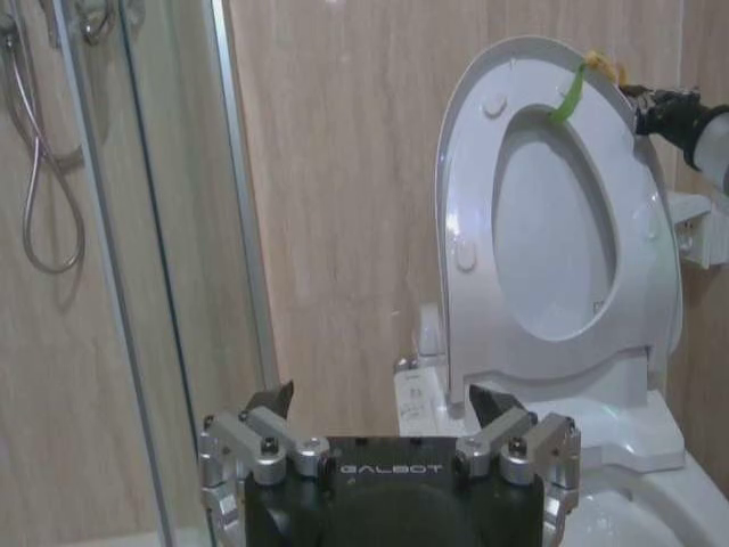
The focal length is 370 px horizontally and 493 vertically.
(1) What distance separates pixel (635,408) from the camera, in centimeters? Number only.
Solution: 60.8
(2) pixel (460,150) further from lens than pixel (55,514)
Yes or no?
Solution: No
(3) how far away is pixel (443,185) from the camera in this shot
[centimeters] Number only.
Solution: 62.0
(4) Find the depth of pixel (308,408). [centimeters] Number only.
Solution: 97.3
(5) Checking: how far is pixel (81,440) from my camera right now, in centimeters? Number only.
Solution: 95.3
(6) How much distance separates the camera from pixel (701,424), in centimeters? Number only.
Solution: 87.6
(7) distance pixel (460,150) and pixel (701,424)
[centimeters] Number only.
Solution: 80.7
